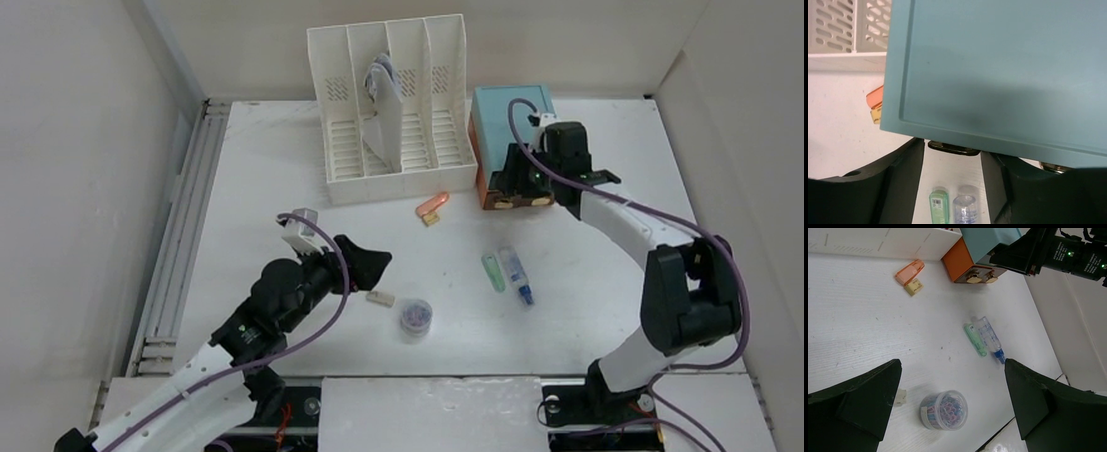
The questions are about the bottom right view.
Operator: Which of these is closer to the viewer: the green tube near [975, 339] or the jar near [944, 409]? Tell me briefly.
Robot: The jar is closer.
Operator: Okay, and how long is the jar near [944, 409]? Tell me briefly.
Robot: 7.8 centimetres end to end.
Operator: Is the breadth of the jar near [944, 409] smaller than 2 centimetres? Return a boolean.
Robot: False
